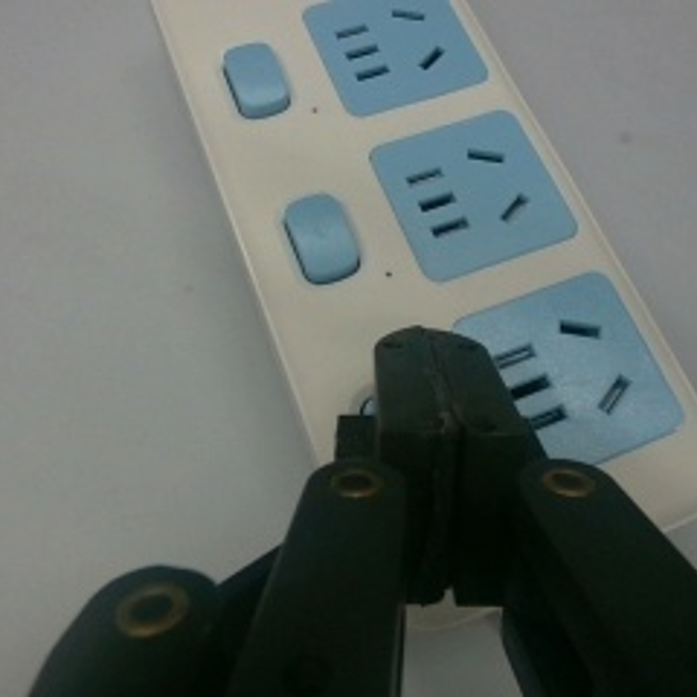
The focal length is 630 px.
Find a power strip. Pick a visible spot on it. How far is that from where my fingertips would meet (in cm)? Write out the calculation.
Where the fingertips would meet: at (417, 384), depth ≈ 11.2 cm
Power strip: at (413, 222), depth ≈ 12.7 cm
Ahead = object depth - fingertip depth = 12.7 - 11.2 = 1.5 cm
Right of the fingertips ≈ 0.0 cm
Down from the fingertips ≈ -3.2 cm
Straight-line distance = √(ahead² + right² + down²) = √(1.5² + 0.0² + (-3.2)²) = 3.5 cm
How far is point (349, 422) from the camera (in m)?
0.09
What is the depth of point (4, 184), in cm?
16.1
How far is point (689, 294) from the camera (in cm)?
15.8
